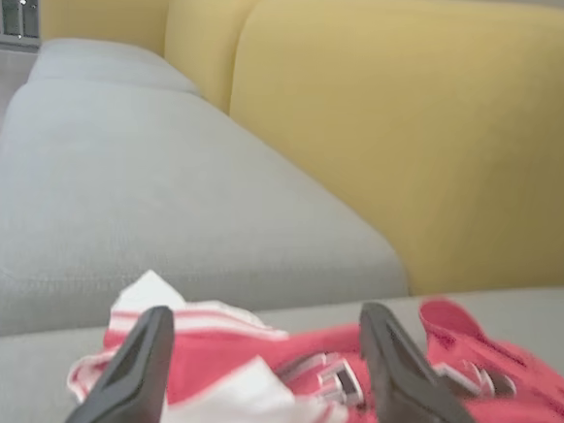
Find the depth of the spot at pixel (x=435, y=329). (in cm) -> 35.5
how far away is the spot at pixel (x=561, y=100) from the camera in this shot
(in cm) -> 60.1
Give me the range from the camera to the spot at pixel (x=259, y=21). (in cm) -> 135.6
What's the camera depth reading for the spot at pixel (x=326, y=58), in cm? -> 98.9
Where along the depth axis is the spot at pixel (x=409, y=143), counting from the camera, in cm? -> 73.9
I want the one farther from the camera, the spot at pixel (x=78, y=51) or the spot at pixel (x=130, y=194). -> spot at pixel (x=78, y=51)
What distance separates the spot at pixel (x=326, y=58) from the spot at pixel (x=561, y=100), in cm? -> 49.5
